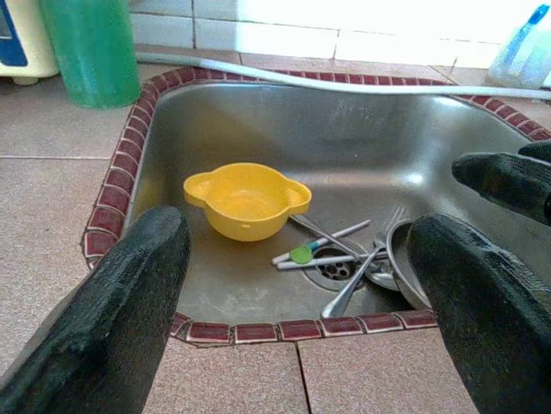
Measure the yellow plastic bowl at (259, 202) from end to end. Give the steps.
Physical span ≈ 13.4 cm
Endpoints: (188, 202), (309, 202)
Apparent span = 309 − 188 = 121 px
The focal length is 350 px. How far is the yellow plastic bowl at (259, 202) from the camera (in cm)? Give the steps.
Distance from the camera = focal length × physical span ÷ apparent span = 350 × 13.4 ÷ 121 = 38.8 cm
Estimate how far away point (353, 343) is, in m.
0.15
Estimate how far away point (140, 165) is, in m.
0.26
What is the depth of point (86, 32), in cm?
25.6
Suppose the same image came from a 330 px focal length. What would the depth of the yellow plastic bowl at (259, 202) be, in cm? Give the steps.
Distance from the camera = focal length × physical span ÷ apparent span = 330 × 13.4 ÷ 121 = 36.5 cm
